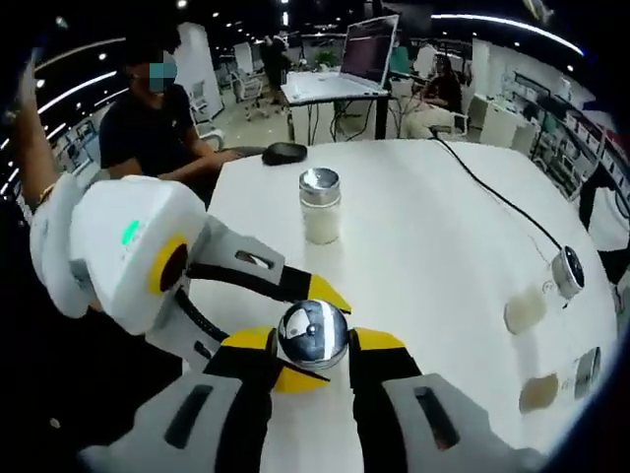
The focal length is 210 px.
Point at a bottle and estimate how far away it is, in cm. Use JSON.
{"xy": [320, 192], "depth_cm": 21.2}
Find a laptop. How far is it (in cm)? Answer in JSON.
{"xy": [361, 76], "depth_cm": 48.8}
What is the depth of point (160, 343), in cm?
8.4
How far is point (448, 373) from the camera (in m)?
0.146
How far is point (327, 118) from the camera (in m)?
1.702
